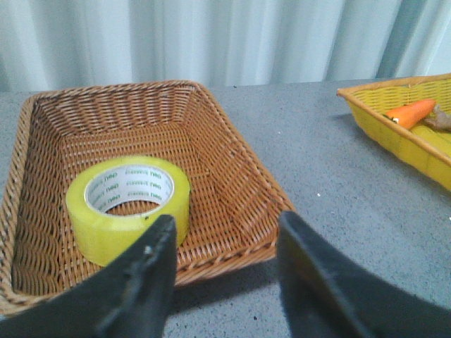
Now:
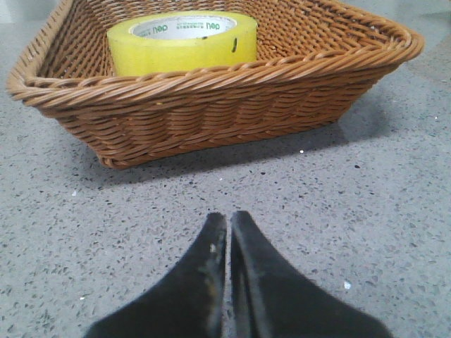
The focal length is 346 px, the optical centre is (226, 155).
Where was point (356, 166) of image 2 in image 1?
[255, 317]
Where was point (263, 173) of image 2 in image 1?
[186, 326]
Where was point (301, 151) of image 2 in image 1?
[218, 300]
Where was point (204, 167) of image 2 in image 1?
hidden
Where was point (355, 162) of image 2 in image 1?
[254, 312]
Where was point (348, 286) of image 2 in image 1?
out of view
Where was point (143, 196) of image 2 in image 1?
out of view
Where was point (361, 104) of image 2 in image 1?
hidden
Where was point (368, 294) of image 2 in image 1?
out of view
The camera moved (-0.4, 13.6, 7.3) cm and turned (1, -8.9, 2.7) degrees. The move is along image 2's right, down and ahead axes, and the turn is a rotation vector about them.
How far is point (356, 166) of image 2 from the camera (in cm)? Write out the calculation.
Match in image 1: (255, 317)
Lens distortion: small
Without the rotation = (255, 317) rotated by (-1, 8.9, -2.7) degrees = (319, 326)
Disparity in y = 326 - 166 = 160 px
Pixels from centre = 326 - 155 = 171 px
Depth = (focal length × move down - pixels from centre × move ahead) / disparity = (346 × 13.6 - 171 × 7.3) / 160 = (4705.6 - 1248.3) / 160 = 3457.3 / 160 = 21.6 cm
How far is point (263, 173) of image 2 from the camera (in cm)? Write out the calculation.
Match in image 1: (186, 326)
Lens distortion: small
Without the rotation = (186, 326) rotated by (-1, 8.9, -2.7) degrees = (248, 333)
Disparity in y = 333 - 173 = 160 px
Pixels from centre = 333 - 155 = 178 px
Depth = (focal length × move down - pixels from centre × move ahead) / disparity = (346 × 13.6 - 178 × 7.3) / 160 = (4705.6 - 1299.4) / 160 = 3406.2 / 160 = 21.3 cm
